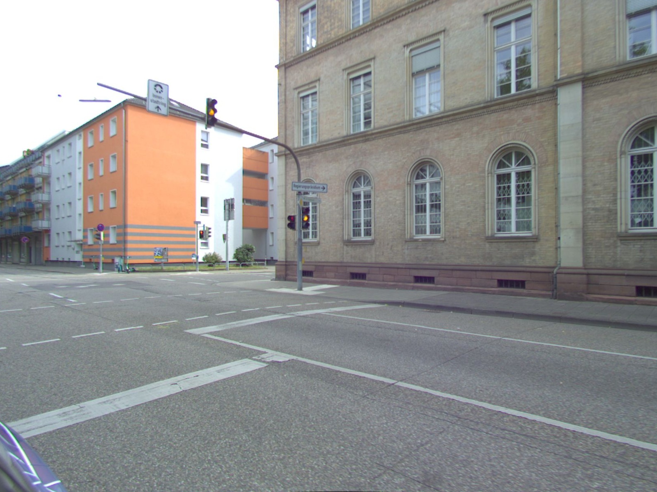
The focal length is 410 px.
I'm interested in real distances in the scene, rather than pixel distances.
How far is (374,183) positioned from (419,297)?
544cm

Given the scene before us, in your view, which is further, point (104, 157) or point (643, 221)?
point (104, 157)

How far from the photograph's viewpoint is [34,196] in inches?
1771

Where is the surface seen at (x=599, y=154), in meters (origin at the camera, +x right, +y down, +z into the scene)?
(7.09, -2.33, 10.45)

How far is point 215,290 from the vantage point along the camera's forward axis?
52.5 feet

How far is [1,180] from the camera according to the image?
62.1 m

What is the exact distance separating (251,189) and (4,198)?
142 ft

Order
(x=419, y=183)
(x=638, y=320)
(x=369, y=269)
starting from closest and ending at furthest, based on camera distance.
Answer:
(x=638, y=320) → (x=419, y=183) → (x=369, y=269)

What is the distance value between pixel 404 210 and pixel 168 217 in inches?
937

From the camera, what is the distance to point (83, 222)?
122ft

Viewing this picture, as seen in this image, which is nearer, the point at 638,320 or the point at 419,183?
the point at 638,320

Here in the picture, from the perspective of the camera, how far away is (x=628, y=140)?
33.1 feet

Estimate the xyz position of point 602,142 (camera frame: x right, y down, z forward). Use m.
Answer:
(7.13, -2.63, 10.38)

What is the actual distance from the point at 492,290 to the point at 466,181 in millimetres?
3538

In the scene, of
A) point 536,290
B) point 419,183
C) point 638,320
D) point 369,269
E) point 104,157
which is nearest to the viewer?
point 638,320

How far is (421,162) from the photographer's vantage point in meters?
14.6

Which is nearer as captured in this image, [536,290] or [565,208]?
[565,208]

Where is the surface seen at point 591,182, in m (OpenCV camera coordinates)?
(6.98, -1.64, 10.58)

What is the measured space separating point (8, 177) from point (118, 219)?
39814 millimetres

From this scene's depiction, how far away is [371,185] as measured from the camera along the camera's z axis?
15940mm

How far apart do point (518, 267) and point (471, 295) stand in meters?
1.59

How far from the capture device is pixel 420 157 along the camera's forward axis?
14450mm

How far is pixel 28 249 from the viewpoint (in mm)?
51846
